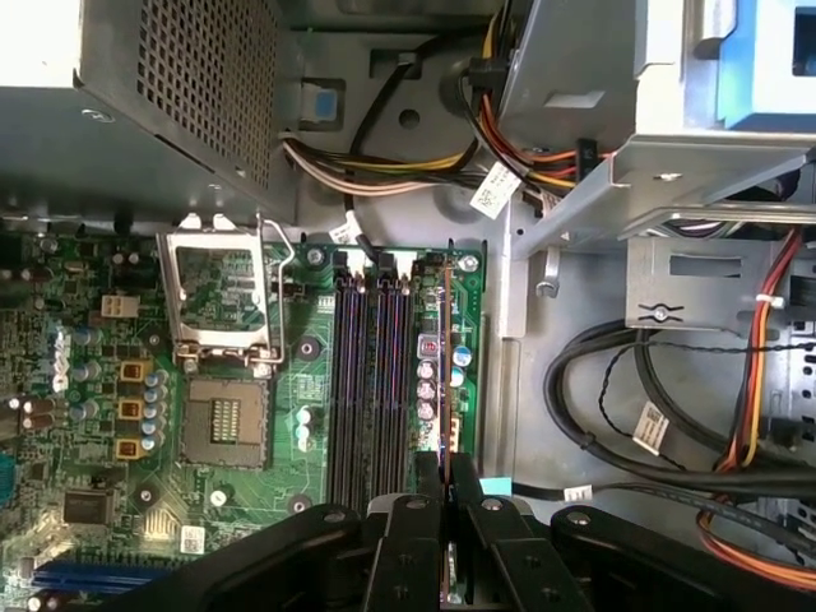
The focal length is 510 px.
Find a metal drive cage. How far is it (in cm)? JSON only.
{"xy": [638, 115], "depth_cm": 8.8}
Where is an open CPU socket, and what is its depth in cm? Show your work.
Location: (223, 422)
Opposite edges: (222, 465), (226, 380)
Size in pixels = √((226 - 222)² + (465 - 380)²) = 85 px
Real size ≈ 4.0 cm
Distance = focal length · real size / size in pixels = 510 · 4.0 / 85 = 24.0 cm
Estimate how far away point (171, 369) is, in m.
0.240
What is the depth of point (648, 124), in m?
0.088
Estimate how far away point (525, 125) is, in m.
0.199
